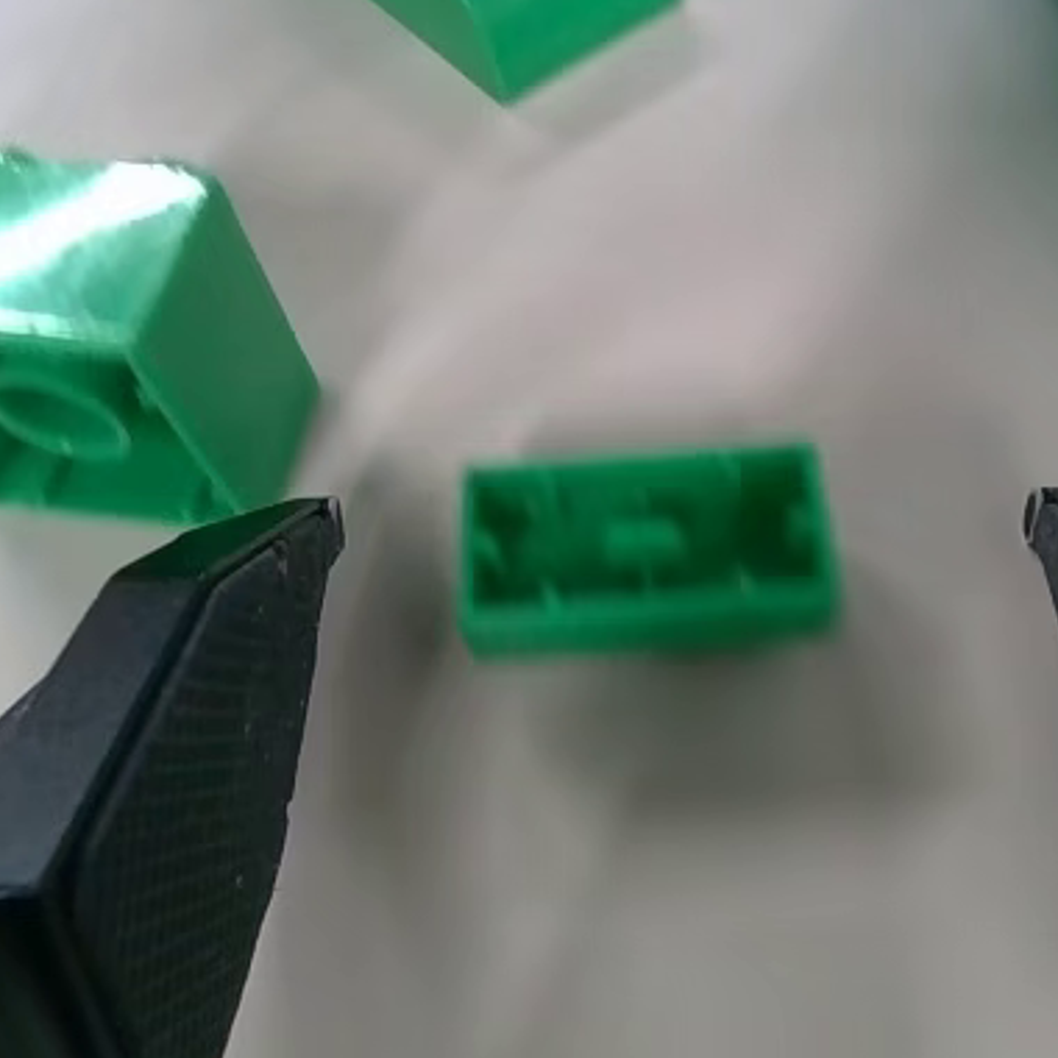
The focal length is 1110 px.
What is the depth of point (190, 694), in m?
0.068
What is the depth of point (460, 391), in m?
0.121
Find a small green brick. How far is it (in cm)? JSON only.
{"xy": [647, 547], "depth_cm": 10.1}
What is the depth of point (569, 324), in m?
0.124
